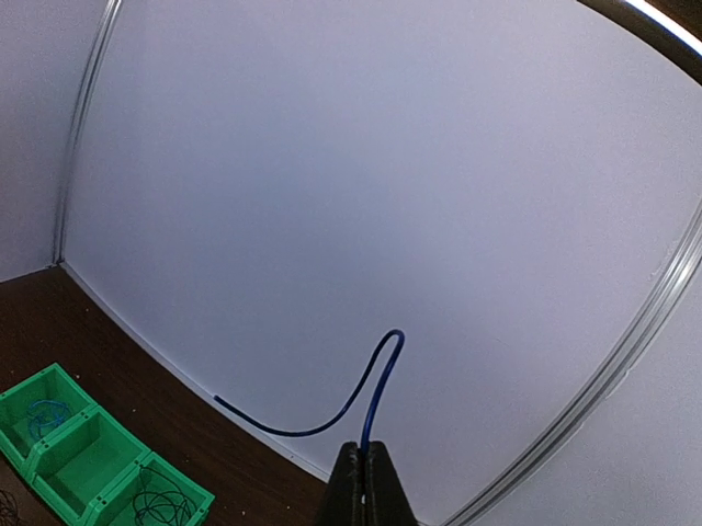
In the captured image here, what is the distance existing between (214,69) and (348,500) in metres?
0.682

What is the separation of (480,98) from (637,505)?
0.730 meters

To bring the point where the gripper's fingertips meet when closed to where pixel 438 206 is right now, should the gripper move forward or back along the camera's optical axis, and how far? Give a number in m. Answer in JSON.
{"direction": "forward", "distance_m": 0.422}

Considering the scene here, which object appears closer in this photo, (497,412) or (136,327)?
(497,412)

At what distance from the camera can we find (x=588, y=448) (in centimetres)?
45.3

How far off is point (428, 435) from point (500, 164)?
46.3 cm

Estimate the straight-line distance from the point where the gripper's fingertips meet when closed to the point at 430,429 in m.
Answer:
0.571

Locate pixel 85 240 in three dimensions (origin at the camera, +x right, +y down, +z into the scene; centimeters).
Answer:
(-68.8, -5.0, 77.1)

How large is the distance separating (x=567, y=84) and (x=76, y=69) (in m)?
0.979

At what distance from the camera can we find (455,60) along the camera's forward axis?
45.7 centimetres

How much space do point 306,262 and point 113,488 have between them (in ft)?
1.519

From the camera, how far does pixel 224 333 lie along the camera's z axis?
0.679 metres

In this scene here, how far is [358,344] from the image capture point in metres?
0.599

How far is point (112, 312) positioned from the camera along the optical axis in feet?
2.522

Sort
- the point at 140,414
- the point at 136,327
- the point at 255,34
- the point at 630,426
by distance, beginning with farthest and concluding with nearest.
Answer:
the point at 136,327
the point at 140,414
the point at 255,34
the point at 630,426

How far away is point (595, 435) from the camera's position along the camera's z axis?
45.0 centimetres

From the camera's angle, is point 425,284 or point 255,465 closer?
point 425,284

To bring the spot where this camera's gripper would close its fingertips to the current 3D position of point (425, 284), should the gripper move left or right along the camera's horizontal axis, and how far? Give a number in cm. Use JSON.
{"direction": "right", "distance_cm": 10.0}

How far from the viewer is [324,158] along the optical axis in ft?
1.793

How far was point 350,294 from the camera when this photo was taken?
58.3 centimetres

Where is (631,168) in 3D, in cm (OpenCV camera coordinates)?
(38.6, -13.0, 41.4)

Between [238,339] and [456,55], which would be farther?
[238,339]

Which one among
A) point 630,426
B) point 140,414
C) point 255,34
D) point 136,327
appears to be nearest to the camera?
point 630,426

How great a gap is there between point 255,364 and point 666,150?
78.3cm

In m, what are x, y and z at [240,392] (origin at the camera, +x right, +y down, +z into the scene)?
(-0.235, 0.270, 0.701)

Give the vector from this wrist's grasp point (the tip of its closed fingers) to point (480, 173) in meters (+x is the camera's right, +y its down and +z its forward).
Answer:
(0.170, -0.174, 0.393)

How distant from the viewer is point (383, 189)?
531mm
